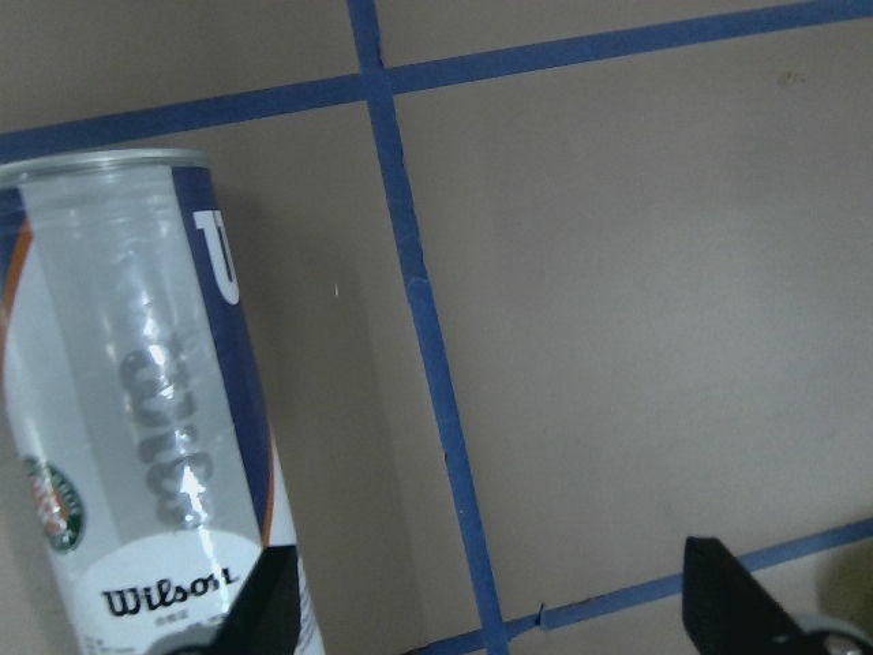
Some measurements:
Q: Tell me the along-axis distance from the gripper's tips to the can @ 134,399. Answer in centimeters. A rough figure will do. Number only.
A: 2
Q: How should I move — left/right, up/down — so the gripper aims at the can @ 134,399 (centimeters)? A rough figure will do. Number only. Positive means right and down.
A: (-10, -4)
